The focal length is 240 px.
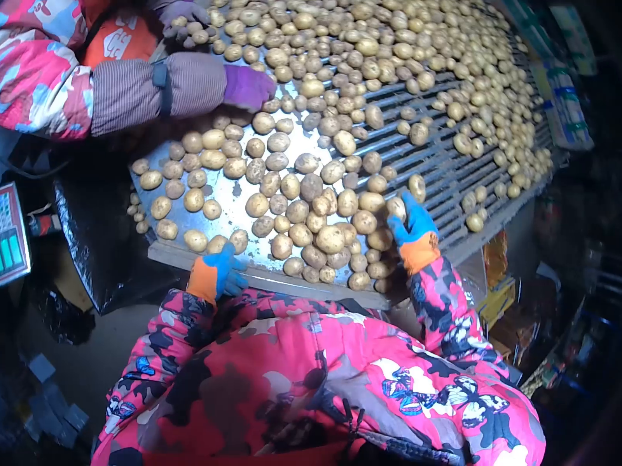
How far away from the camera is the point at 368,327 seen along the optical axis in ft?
0.830

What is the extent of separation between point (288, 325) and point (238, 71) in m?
0.398

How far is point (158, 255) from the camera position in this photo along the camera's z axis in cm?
42.4

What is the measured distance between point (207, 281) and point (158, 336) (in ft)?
0.441

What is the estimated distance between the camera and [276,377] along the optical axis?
17.4cm

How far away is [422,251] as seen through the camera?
385 mm

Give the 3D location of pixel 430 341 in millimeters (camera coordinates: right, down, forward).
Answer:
(205, 183, 337)

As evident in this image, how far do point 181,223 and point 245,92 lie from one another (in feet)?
1.018

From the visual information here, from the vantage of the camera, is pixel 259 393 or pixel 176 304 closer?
pixel 259 393

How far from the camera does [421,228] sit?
1.294 feet

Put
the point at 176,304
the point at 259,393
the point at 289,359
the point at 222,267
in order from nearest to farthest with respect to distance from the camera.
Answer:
the point at 259,393 < the point at 289,359 < the point at 176,304 < the point at 222,267

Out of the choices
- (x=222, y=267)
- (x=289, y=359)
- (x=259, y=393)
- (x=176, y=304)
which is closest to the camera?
(x=259, y=393)

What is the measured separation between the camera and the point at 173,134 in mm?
431

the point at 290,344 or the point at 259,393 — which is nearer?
the point at 259,393

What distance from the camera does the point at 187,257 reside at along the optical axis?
0.454 m

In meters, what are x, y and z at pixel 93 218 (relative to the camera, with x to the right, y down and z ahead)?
(-0.687, -0.042, 0.525)

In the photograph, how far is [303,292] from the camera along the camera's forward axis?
0.493m

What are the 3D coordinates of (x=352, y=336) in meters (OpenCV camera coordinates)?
(0.043, 0.104, 0.223)

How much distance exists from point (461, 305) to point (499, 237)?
0.833 metres

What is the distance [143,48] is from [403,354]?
31.09 inches

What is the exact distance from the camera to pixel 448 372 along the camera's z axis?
168 mm

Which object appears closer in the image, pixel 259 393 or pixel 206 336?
pixel 259 393

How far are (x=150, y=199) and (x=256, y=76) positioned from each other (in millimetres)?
351
